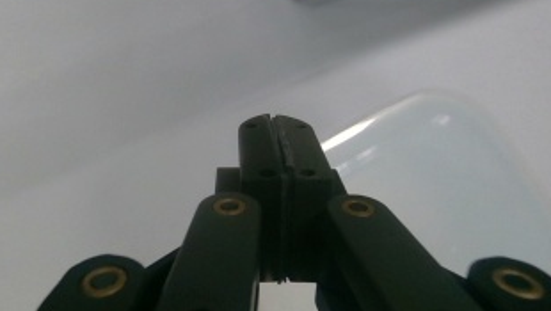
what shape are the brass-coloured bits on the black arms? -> they're round, like little rings.
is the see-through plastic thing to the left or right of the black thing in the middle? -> right
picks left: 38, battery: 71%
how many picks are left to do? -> there are 38 picks left.
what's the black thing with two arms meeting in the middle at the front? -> gripper
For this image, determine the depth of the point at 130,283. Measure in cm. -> The depth is 6 cm.
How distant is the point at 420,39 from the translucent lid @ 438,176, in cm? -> Close to 9 cm.
